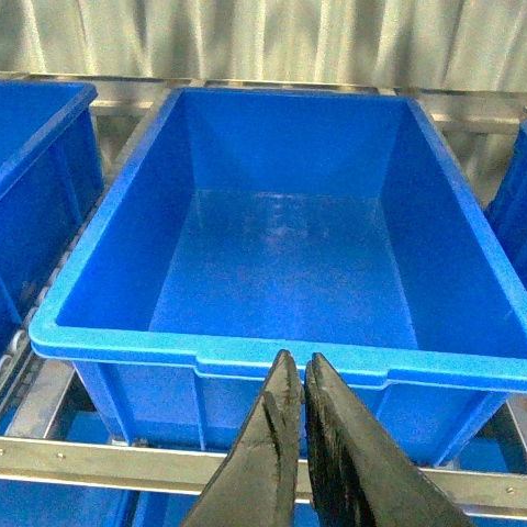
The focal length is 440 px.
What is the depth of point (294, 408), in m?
0.079
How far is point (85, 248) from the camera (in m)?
0.358
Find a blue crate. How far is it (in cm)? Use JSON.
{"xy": [306, 224], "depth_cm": 67.8}
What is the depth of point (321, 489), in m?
0.082
